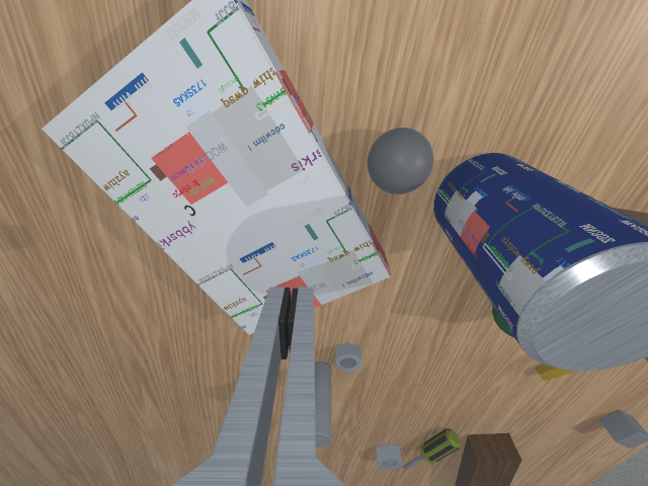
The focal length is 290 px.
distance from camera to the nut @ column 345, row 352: 29.0 cm
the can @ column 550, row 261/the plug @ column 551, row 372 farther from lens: The plug
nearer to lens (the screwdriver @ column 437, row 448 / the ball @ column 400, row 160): The ball
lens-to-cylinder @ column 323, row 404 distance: 27.6 cm
